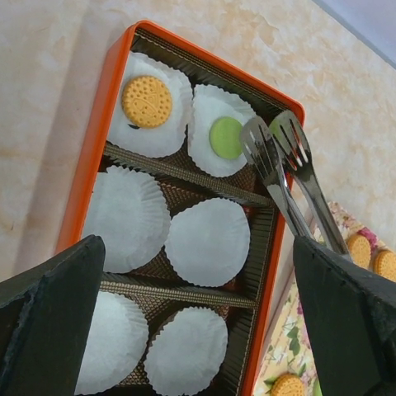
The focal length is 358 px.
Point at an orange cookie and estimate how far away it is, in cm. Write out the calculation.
Location: (146, 101)
Endpoints: (147, 76), (147, 128)
Span in the image = 128 - 76 = 52 px
Physical span ≈ 4.7 cm
Depth = focal length · physical span / span in the image = 358 · 4.7 / 52 = 32.4 cm
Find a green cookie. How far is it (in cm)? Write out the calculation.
Location: (225, 137)
Endpoints: (225, 116), (225, 158)
Span in the image = 158 - 116 = 42 px
Physical span ≈ 4.5 cm
Depth = focal length · physical span / span in the image = 358 · 4.5 / 42 = 38.4 cm
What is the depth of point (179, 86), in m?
0.340
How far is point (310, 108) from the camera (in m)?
0.463
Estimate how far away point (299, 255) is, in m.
0.141
